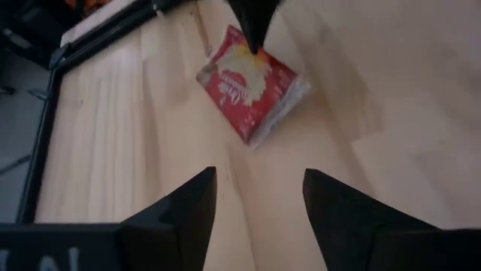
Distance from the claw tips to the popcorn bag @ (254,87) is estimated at 0.21 m.
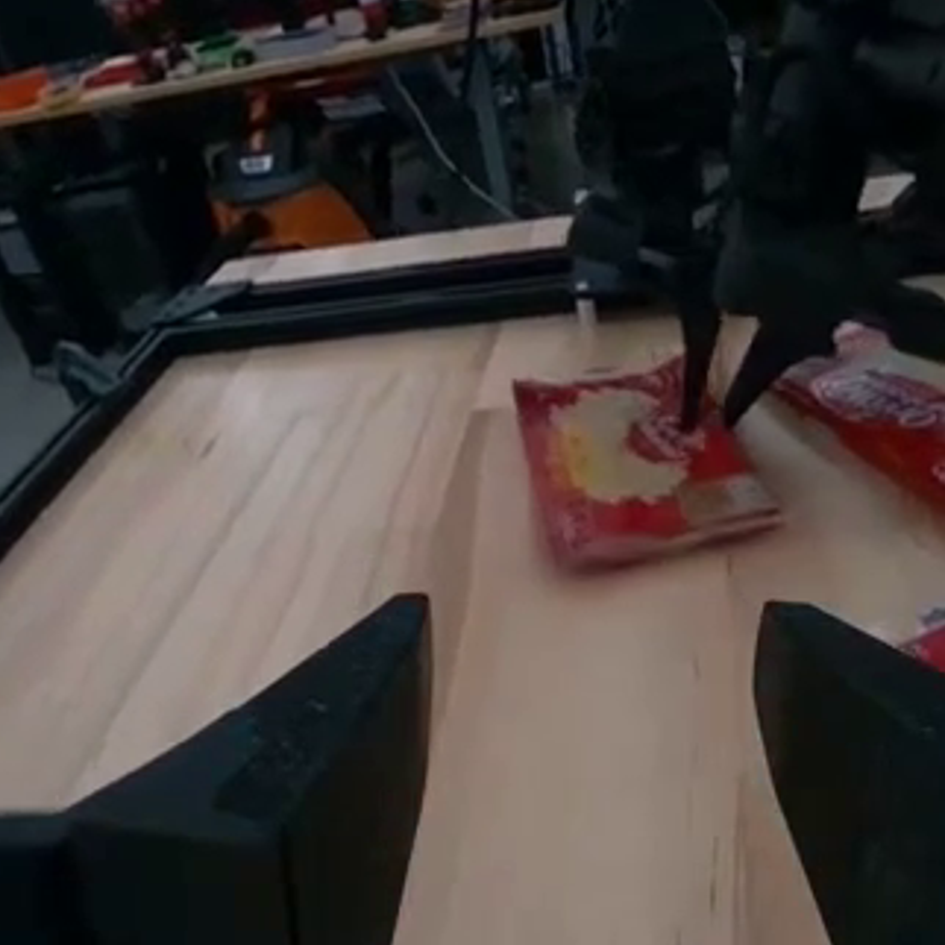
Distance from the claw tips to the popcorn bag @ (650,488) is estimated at 0.33 m.
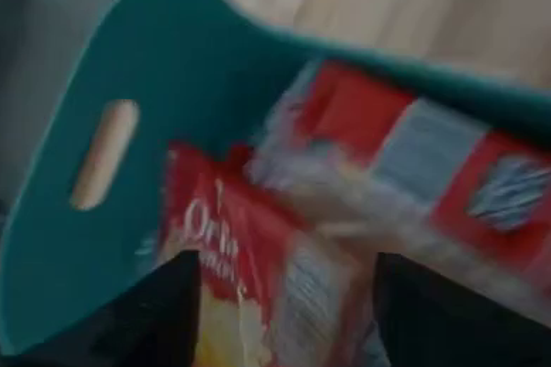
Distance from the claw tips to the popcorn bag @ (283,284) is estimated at 0.05 m.
